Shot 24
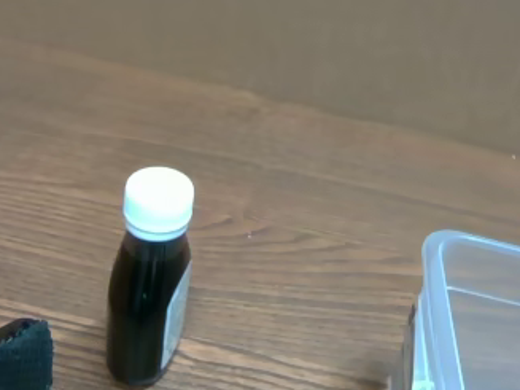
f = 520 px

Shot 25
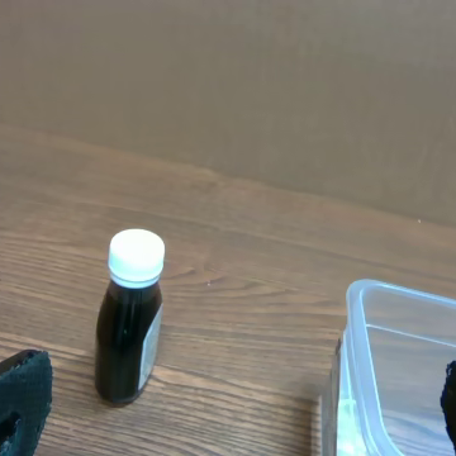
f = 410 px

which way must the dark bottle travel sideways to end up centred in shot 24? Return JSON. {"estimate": "right"}
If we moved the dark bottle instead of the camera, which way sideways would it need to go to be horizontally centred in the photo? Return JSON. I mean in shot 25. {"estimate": "right"}
